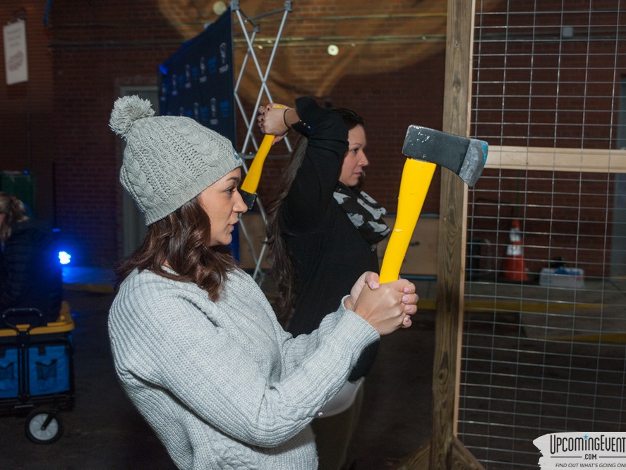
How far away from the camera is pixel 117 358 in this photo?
130 cm

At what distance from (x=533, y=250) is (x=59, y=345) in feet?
21.6

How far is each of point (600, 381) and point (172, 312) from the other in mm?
5290

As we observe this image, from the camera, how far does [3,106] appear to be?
1021 centimetres

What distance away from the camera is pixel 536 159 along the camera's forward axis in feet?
8.62

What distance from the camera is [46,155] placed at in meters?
10.2

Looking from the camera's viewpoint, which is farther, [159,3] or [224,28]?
[159,3]

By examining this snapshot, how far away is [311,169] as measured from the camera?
2454mm

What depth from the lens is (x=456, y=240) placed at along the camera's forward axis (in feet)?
8.95

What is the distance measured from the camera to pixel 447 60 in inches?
106

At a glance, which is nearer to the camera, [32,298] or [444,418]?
[444,418]

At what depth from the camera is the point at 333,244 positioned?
8.36 feet

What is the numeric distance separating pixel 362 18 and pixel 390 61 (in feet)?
2.28

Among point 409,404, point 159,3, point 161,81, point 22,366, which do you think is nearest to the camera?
point 22,366

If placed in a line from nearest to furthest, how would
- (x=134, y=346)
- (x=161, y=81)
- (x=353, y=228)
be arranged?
(x=134, y=346) < (x=353, y=228) < (x=161, y=81)

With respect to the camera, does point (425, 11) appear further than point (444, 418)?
Yes

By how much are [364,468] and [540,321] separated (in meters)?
4.06

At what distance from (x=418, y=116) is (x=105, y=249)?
16.6 feet

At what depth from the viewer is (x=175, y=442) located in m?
1.43

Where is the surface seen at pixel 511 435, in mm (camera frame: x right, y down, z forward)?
(1326, 1336, 4396)

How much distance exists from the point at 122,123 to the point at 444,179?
1.58m

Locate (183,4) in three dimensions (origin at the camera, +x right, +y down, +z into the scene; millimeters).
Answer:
(-1831, -3262, 9221)

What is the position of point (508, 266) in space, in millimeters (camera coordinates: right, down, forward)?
(2654, 422, 8925)
